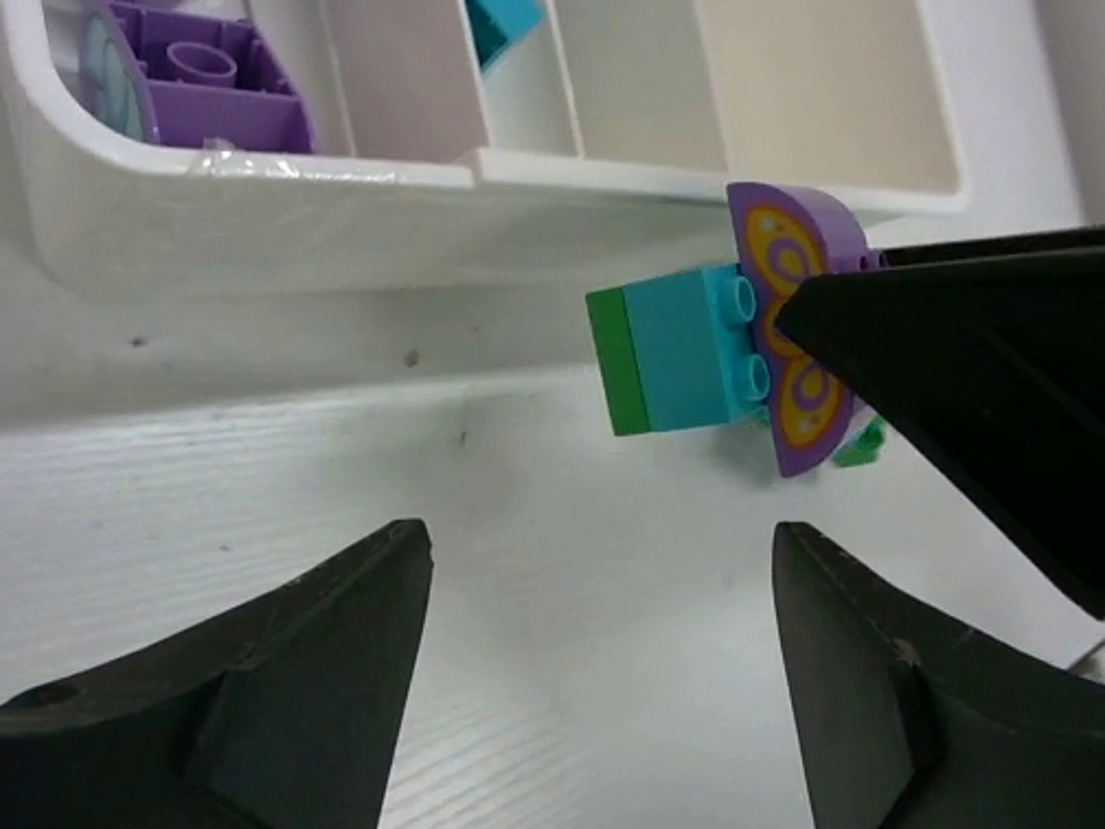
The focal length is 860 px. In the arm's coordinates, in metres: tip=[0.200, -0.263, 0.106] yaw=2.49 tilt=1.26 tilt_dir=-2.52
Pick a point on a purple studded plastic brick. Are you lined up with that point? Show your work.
Purple studded plastic brick: pixel (174, 80)
Going straight down, the gripper lands at: (360, 583)
Offset right in the image ≈ -0.067 m
Offset up in the image ≈ 0.095 m
Image right, in the arm's axes = (cos(yaw), sin(yaw)) = (cos(2.49), sin(2.49)) = (-0.795, 0.606)
Image up, in the arm's axes = (-sin(yaw), cos(yaw)) = (-0.606, -0.795)
Move = offset right · image right + offset up · image up = -0.067 · (-0.795, 0.606) + 0.095 · (-0.606, -0.795) = (-0.004, -0.116) m
Goal = tip + move = (0.200, -0.263) + (-0.004, -0.116) = (0.196, -0.379) m
Length of the move = √((-0.004)² + (-0.116)²) = 0.116 m
Lined up (within 0.02 m)? 0.116 ≥ 0.02, so no
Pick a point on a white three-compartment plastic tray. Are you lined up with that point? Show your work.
White three-compartment plastic tray: pixel (779, 64)
Going straight down, the gripper lands at: (360, 583)
Offset right in the image ≈ 0.132 m
Offset up in the image ≈ 0.201 m
Image right, in the arm's axes = (cos(yaw), sin(yaw)) = (cos(2.49), sin(2.49)) = (-0.795, 0.606)
Image up, in the arm's axes = (-sin(yaw), cos(yaw)) = (-0.606, -0.795)
Move = offset right · image right + offset up · image up = 0.132 · (-0.795, 0.606) + 0.201 · (-0.606, -0.795) = (-0.227, -0.080) m
Goal = tip + move = (0.200, -0.263) + (-0.227, -0.080) = (-0.027, -0.343) m
Length of the move = √((-0.227)² + (-0.080)²) = 0.241 m
Lined up (within 0.02 m)? 0.241 ≥ 0.02, so no
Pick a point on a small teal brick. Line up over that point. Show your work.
Small teal brick: pixel (707, 378)
Going straight down, the gripper lands at: (360, 583)
Offset right in the image ≈ 0.025 m
Offset up in the image ≈ 0.034 m
Image right, in the arm's axes = (cos(yaw), sin(yaw)) = (cos(2.49), sin(2.49)) = (-0.795, 0.606)
Image up, in the arm's axes = (-sin(yaw), cos(yaw)) = (-0.606, -0.795)
Move = offset right · image right + offset up · image up = 0.025 · (-0.795, 0.606) + 0.034 · (-0.606, -0.795) = (-0.040, -0.012) m
Goal = tip + move = (0.200, -0.263) + (-0.040, -0.012) = (0.160, -0.275) m
Length of the move = √((-0.040)² + (-0.012)²) = 0.042 m
Lined up before moving (within 0.02 m)? 0.042 ≥ 0.02, so no
